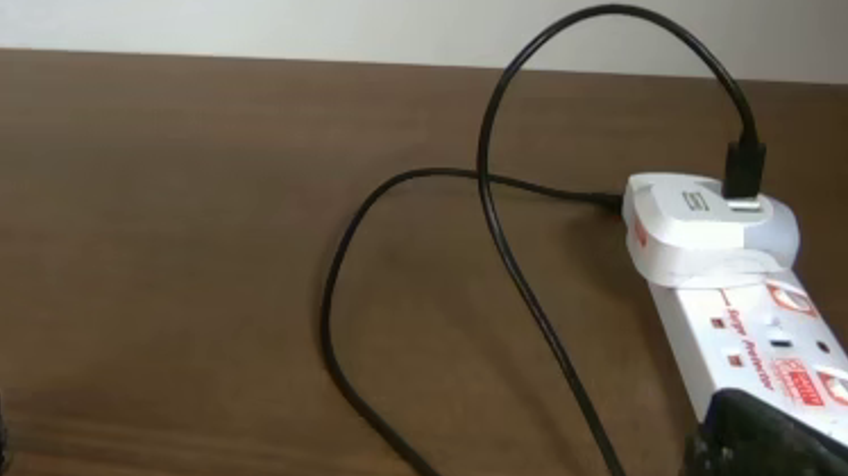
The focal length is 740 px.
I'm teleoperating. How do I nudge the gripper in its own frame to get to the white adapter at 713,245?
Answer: 0.160 metres right, 0.104 metres down and 0.211 metres forward
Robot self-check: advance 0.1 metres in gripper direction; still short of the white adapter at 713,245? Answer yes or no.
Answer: yes
